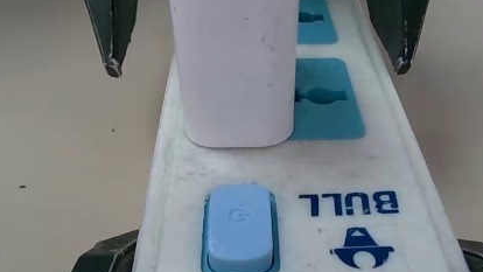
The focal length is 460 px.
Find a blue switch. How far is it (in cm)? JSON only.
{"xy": [238, 241], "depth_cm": 7.3}
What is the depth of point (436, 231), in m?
0.08
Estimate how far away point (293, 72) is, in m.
0.09
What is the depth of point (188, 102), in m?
0.09
